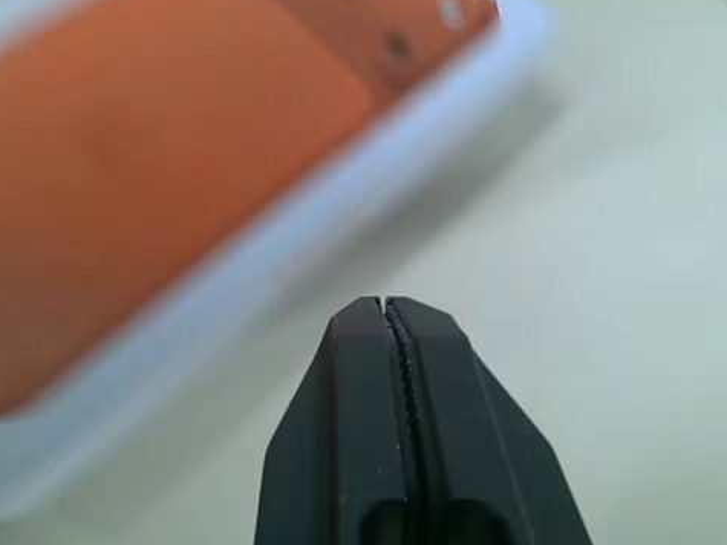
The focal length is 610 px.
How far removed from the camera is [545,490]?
0.206 ft

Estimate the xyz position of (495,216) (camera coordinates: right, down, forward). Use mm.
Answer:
(41, -18, 194)

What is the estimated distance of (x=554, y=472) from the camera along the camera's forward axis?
2.58 inches

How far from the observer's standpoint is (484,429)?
0.216ft

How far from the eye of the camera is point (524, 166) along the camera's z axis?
202mm

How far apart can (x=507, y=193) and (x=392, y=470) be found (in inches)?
5.94

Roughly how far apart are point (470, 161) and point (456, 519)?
0.15m

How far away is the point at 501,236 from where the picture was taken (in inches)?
7.59

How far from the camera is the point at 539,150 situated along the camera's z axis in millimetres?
204

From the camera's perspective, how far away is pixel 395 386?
74mm

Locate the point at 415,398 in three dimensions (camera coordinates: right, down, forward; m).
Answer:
(0.006, 0.014, 0.069)

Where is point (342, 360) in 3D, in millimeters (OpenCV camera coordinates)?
(-3, 10, 72)

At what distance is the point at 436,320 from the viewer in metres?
0.08

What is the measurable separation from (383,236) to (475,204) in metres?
0.03

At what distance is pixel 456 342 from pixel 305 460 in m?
0.03

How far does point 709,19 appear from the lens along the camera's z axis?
0.783 feet
